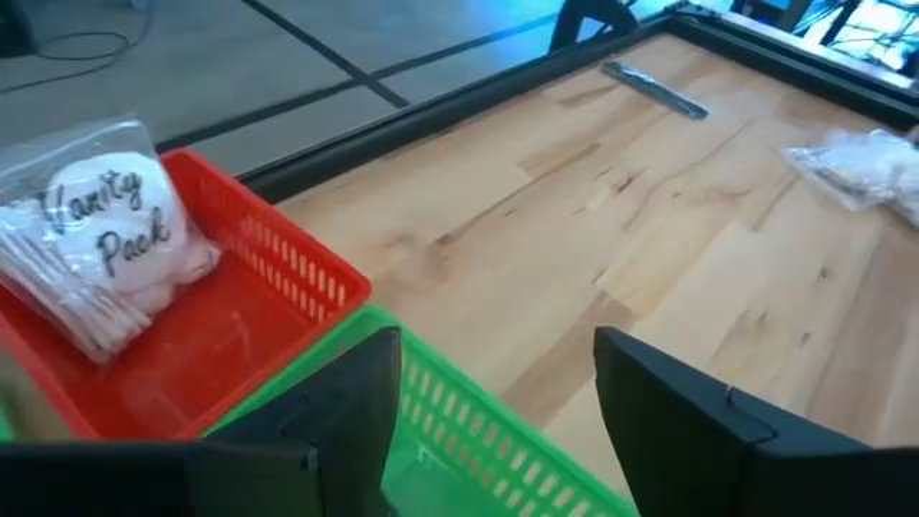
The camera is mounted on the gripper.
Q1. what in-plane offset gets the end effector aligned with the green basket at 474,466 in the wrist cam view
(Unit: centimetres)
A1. 0.5 left; 9.6 down

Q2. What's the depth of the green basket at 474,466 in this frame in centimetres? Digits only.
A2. 20.0

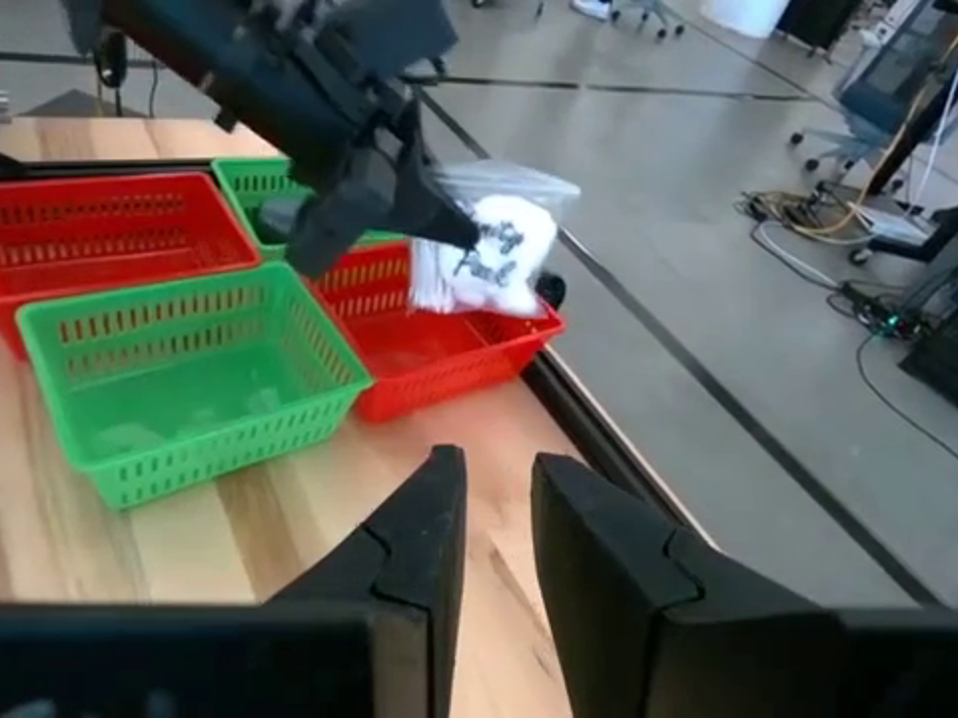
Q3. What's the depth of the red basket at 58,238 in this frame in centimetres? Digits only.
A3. 42.3

